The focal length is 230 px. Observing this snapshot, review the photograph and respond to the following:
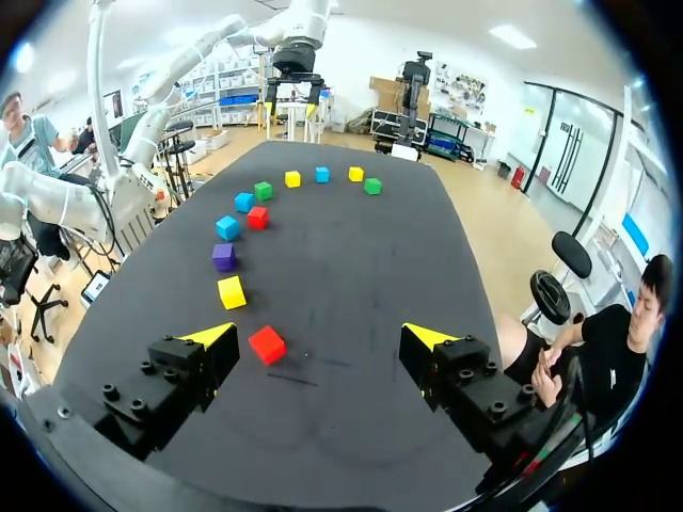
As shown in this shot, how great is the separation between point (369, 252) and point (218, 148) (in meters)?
3.444

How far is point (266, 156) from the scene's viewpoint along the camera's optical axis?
2.290ft

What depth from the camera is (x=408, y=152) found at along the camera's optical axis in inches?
92.05

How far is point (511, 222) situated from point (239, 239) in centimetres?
288.6

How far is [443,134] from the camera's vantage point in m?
3.216

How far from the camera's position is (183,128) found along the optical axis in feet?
4.230

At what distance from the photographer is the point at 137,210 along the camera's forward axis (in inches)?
21.48

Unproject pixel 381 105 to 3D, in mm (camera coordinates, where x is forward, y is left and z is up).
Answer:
(3079, -888, 2355)

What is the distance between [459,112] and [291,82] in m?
4.364

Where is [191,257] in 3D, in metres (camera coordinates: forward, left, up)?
(0.346, 0.238, -0.016)

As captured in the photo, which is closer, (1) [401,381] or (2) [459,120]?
(1) [401,381]

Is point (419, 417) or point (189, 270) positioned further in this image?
point (189, 270)

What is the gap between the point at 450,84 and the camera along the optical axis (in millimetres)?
2875

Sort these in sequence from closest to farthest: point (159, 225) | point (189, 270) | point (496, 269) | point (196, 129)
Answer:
1. point (189, 270)
2. point (159, 225)
3. point (496, 269)
4. point (196, 129)

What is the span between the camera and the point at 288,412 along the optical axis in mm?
193

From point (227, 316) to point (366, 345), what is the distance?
18.6 cm

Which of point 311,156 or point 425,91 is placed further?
point 425,91

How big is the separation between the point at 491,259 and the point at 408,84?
2032 millimetres

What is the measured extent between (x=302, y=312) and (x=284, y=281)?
0.197 ft

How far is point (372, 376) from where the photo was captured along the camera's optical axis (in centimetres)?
23.2

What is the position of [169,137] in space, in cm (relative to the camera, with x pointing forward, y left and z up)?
(111.4, 107.5, 76.1)

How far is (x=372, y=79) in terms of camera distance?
9.552 ft

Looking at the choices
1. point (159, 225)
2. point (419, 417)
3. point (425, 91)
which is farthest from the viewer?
point (425, 91)
